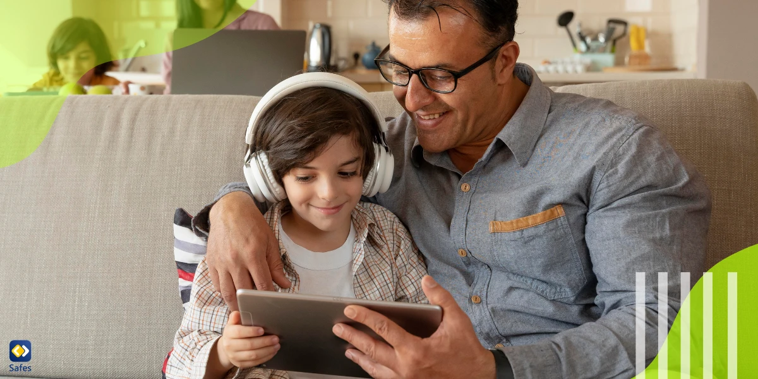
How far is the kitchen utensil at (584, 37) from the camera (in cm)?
428.1
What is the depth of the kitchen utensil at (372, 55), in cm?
439.1
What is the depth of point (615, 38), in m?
4.305
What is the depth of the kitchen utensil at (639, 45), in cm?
423.8
